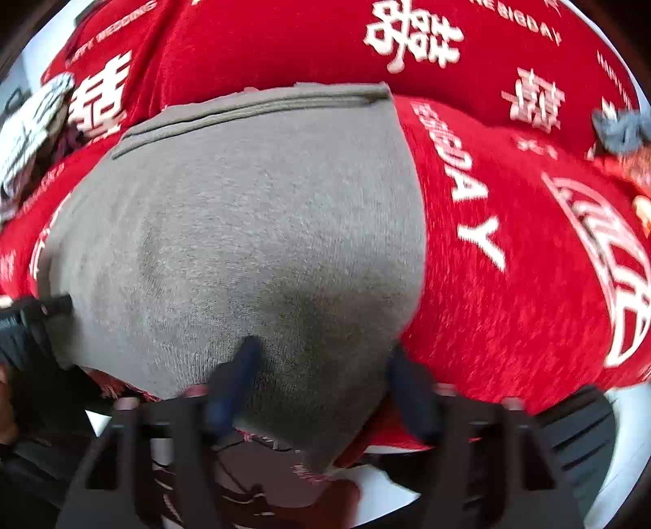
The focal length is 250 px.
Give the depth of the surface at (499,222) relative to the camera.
I'd estimate 5.3 in.
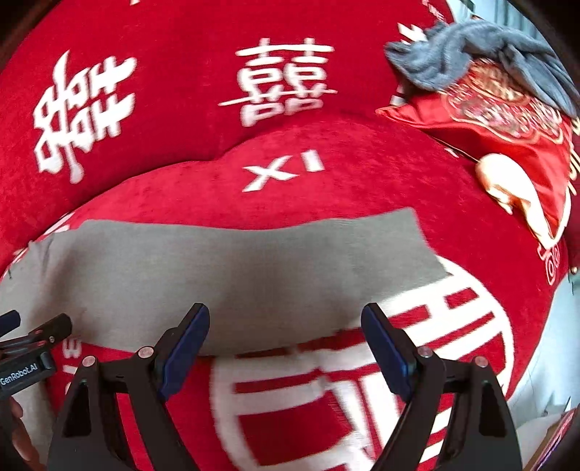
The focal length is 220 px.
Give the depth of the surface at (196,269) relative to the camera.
I'd estimate 6.9 in.
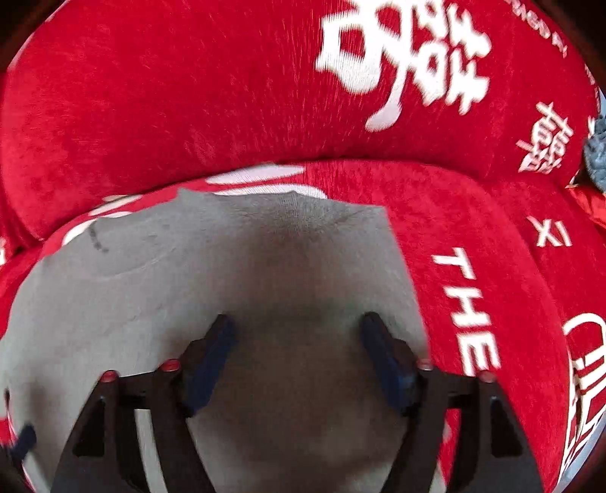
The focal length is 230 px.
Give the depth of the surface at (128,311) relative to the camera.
I'd estimate 5.1 in.
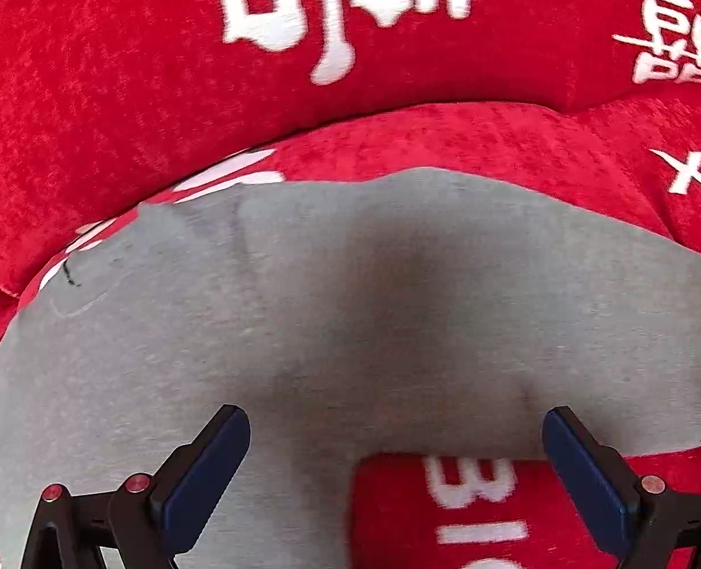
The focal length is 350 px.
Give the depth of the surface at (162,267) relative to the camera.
I'd estimate 8.6 in.
